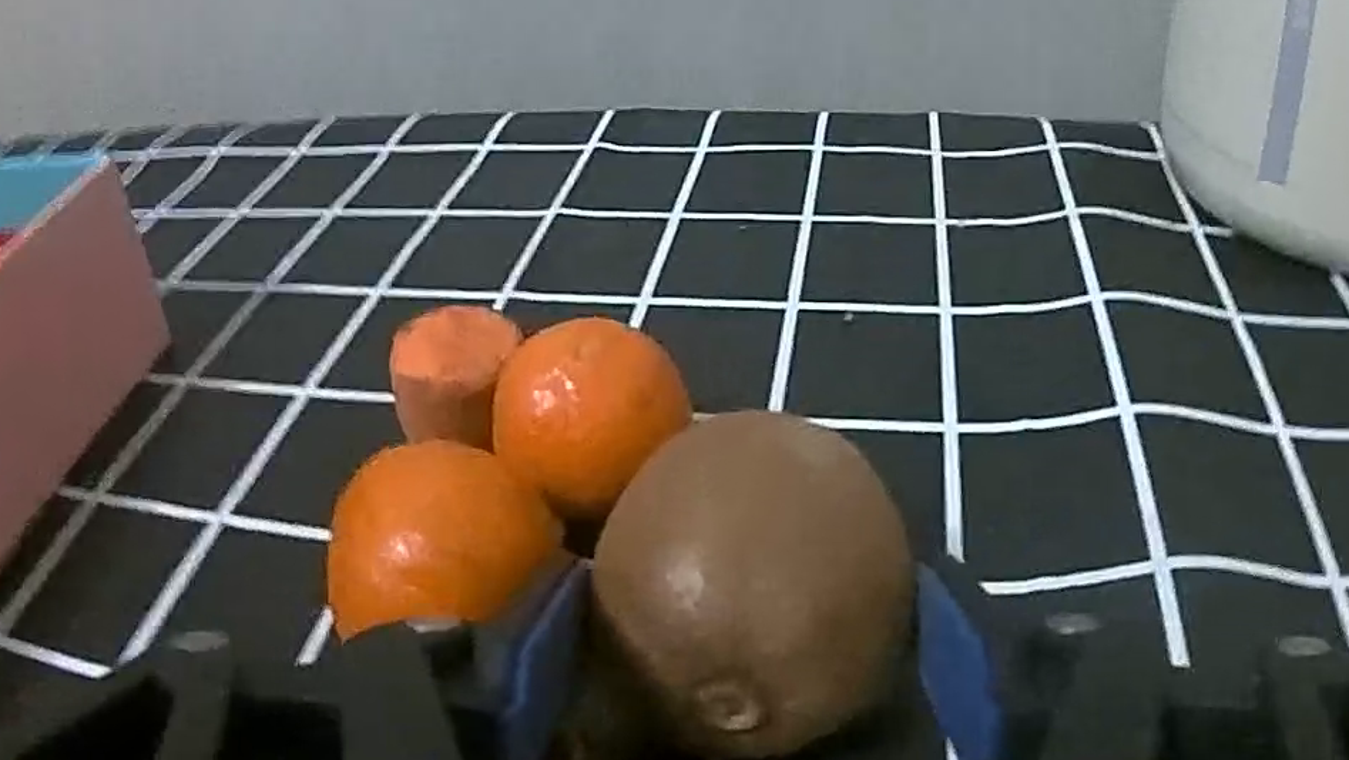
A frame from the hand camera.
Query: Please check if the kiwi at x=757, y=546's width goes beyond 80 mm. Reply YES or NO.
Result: NO.
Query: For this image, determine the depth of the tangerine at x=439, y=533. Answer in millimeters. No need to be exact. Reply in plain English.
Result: Depth: 158 mm.
